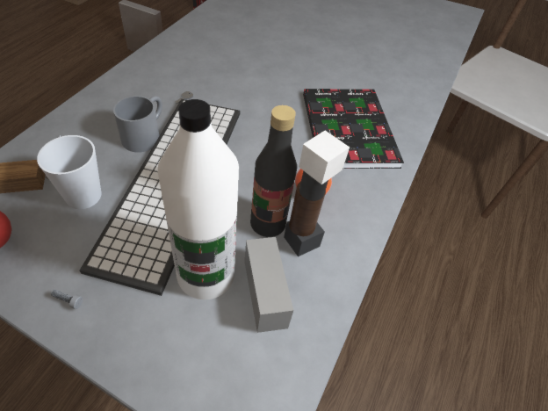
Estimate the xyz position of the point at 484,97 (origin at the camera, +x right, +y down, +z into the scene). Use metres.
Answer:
(0.759, -0.391, 1.567)

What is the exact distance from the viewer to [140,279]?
586mm

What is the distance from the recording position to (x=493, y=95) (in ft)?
5.190

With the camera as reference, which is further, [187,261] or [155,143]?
[155,143]

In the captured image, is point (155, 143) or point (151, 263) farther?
point (155, 143)

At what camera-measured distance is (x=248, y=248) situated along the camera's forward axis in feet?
1.925

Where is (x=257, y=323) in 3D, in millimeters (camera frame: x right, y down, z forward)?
(-23, 161, 559)

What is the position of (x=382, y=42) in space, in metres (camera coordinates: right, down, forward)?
(0.279, -0.423, 1.095)

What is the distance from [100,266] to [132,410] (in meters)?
0.205

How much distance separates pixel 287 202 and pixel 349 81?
477 mm

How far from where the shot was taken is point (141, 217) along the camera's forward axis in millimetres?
655

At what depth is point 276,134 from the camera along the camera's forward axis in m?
0.527

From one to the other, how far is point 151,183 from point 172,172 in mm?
312

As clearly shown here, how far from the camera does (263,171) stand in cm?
56.8

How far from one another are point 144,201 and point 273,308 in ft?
0.966

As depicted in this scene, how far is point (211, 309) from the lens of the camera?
0.587 m

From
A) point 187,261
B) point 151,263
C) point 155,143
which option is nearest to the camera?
point 187,261

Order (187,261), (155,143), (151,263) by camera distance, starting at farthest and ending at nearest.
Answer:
(155,143) > (151,263) > (187,261)

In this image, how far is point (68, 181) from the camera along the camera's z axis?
0.604 metres

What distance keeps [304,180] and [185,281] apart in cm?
21.5

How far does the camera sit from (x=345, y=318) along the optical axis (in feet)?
1.972

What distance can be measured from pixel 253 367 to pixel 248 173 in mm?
350
